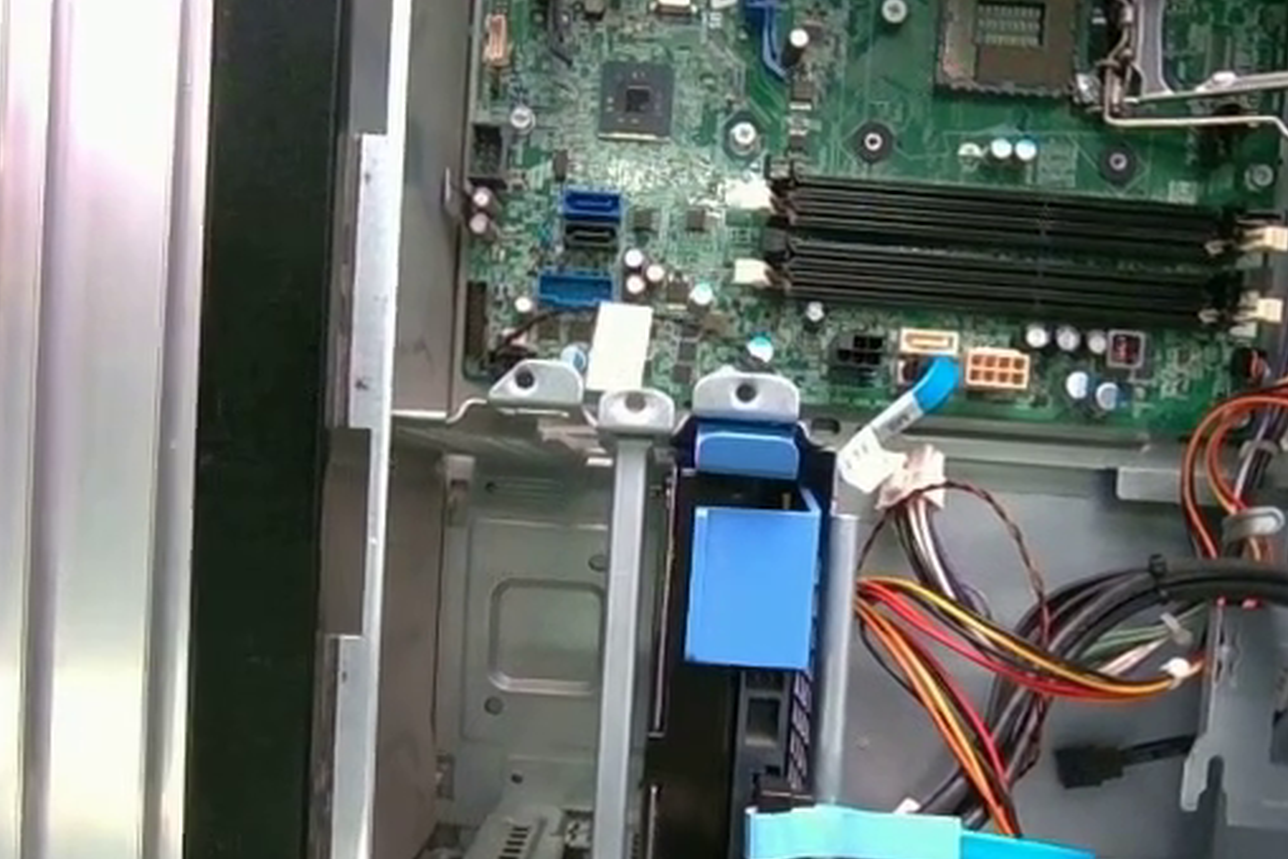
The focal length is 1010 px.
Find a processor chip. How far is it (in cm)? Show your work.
Position in the image: (1007, 24)
Opposite edges: (942, 18), (1078, 28)
Apparent size = sqrt((1078 - 942)**2 + (28 - 18)**2) = 136 px
Real size ~ 4.2 cm
Distance from the camera = focal length * real size / apparent size = 1010 * 4.2 / 136 = 31.2 cm
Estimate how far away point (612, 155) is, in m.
0.306
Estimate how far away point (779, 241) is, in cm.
29.2
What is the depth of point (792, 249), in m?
0.303
